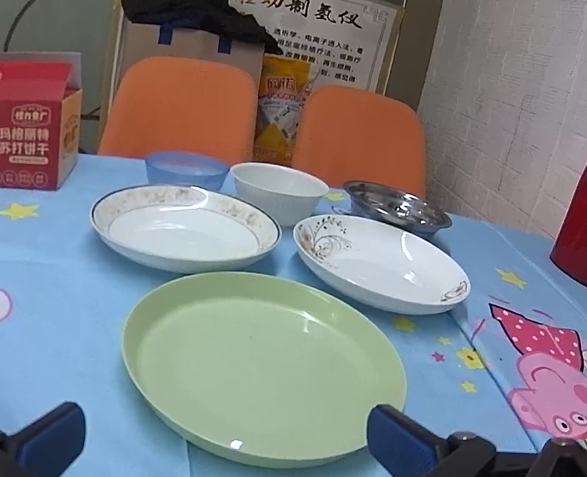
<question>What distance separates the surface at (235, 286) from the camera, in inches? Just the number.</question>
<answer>13.6</answer>
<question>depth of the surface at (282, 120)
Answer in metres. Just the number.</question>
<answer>1.423</answer>
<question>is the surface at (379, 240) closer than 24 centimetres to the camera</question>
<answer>No</answer>
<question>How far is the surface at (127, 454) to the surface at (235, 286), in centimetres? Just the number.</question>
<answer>17.0</answer>
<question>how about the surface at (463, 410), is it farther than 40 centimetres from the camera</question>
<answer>No</answer>
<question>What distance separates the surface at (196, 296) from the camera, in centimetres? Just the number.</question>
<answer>32.5</answer>
